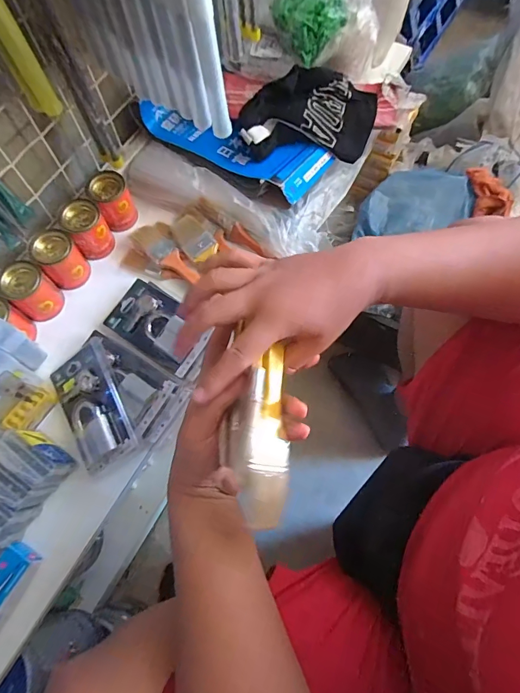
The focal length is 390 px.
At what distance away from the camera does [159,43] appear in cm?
39.3

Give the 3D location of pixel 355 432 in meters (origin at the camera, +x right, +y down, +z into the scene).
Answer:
(0.201, 0.182, 0.824)

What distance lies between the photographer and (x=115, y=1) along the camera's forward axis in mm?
385

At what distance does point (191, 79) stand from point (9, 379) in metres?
0.377

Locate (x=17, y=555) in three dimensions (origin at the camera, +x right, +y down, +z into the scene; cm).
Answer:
(-26.6, 22.9, 42.8)

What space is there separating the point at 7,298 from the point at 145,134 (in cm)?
31.4

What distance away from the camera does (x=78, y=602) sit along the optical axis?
650 mm

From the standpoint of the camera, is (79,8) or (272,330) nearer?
(272,330)

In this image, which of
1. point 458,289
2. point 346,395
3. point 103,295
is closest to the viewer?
point 458,289

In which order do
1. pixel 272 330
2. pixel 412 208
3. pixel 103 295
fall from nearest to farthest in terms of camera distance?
pixel 272 330 → pixel 103 295 → pixel 412 208

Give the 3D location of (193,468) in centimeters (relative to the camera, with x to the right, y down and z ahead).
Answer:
(-5.5, 10.0, 32.0)

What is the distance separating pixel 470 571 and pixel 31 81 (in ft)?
1.905

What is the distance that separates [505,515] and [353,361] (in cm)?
56.1

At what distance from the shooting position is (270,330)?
308 mm

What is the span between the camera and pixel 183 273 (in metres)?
0.549

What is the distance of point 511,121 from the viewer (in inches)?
30.70

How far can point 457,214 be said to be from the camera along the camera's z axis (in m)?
0.702

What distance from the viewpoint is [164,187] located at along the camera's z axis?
582 mm

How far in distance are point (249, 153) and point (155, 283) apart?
0.237 m

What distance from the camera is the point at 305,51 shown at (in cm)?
56.7

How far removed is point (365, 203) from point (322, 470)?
0.532 metres

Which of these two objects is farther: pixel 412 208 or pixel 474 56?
pixel 474 56

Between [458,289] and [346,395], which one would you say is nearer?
[458,289]
